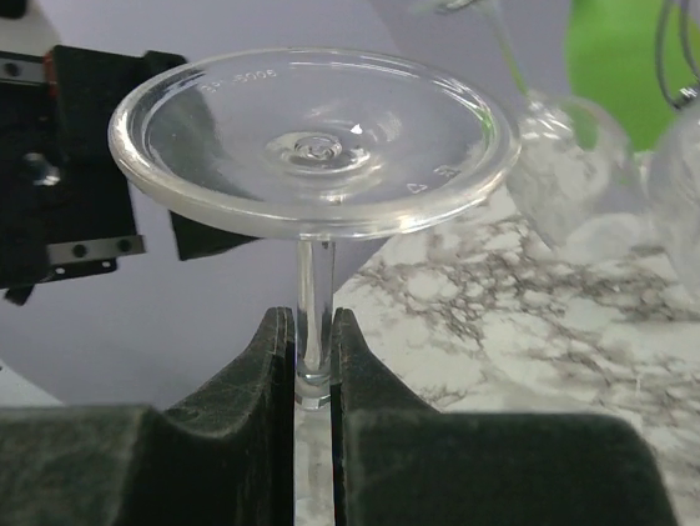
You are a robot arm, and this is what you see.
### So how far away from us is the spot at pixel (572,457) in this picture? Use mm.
roughly 32 millimetres

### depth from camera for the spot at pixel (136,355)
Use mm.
roughly 758 millimetres

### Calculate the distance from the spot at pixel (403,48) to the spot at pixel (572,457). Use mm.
roughly 1018 millimetres

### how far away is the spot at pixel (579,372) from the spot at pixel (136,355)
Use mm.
roughly 628 millimetres

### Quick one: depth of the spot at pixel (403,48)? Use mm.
roughly 950 millimetres

